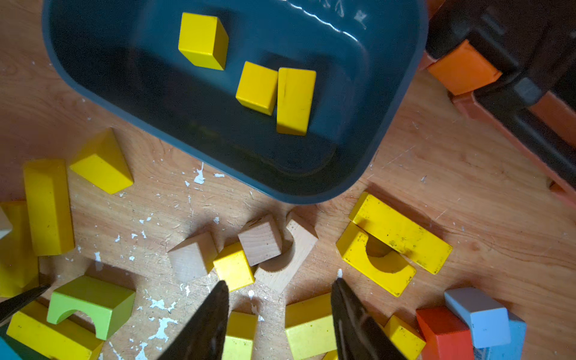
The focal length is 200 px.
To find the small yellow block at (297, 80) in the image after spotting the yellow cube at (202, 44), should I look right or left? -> Right.
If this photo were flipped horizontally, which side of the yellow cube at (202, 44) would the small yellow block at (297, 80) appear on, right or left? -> Left.
